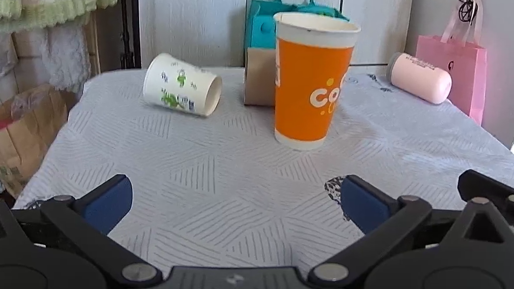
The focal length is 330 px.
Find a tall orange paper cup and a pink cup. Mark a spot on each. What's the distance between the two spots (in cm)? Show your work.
Tall orange paper cup: at (311, 83), depth ≈ 30.3 cm
Pink cup: at (421, 78), depth ≈ 47.1 cm
Gap across the image ≈ 23.7 cm
Depth gap = 47.1 - 30.3 = 16.8 cm
Straight-line distance = √(gap across the image² + depth gap²) = √(23.7² + 16.8²) = 29.1 cm
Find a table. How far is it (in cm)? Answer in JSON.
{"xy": [229, 173], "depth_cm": 29.9}
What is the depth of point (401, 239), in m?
0.068
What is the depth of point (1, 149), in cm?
77.8
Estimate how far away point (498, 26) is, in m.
0.715
